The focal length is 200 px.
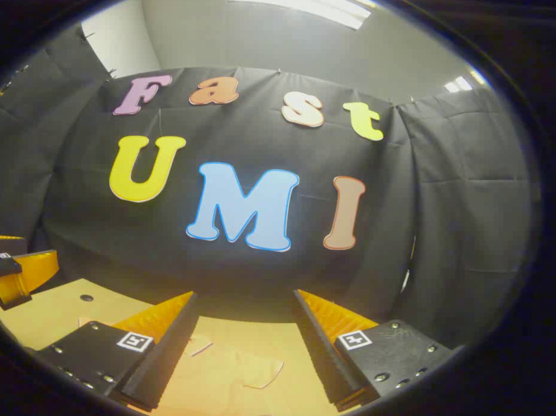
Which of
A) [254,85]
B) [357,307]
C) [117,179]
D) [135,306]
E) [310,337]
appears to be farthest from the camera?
[357,307]

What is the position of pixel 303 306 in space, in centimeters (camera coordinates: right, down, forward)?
(2.1, 7.6, 11.5)

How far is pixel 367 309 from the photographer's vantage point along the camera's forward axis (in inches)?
24.69

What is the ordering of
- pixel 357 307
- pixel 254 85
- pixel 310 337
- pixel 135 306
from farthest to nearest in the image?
pixel 357 307 → pixel 254 85 → pixel 135 306 → pixel 310 337

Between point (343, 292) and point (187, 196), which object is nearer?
point (187, 196)

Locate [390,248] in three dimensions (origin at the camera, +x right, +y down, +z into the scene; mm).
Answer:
(453, 172, 654)

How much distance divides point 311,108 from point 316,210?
1.343 ft

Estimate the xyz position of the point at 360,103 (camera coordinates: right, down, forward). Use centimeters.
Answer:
(36.6, -48.3, 63.2)

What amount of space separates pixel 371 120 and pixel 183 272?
0.956 meters

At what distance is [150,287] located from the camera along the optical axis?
0.505 m

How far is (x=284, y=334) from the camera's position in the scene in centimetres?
43.0

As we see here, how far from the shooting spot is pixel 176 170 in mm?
524

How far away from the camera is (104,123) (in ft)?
1.482

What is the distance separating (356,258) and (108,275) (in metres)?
0.943

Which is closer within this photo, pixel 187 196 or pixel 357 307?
pixel 187 196

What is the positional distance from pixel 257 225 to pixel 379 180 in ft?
1.617

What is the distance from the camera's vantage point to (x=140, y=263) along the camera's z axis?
1.630ft

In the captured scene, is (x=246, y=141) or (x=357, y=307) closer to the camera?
(x=246, y=141)

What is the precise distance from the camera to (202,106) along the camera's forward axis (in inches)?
21.28

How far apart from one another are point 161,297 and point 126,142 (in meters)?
0.645

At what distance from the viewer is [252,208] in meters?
0.565

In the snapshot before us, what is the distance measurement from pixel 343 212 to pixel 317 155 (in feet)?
0.749

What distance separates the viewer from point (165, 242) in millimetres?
518
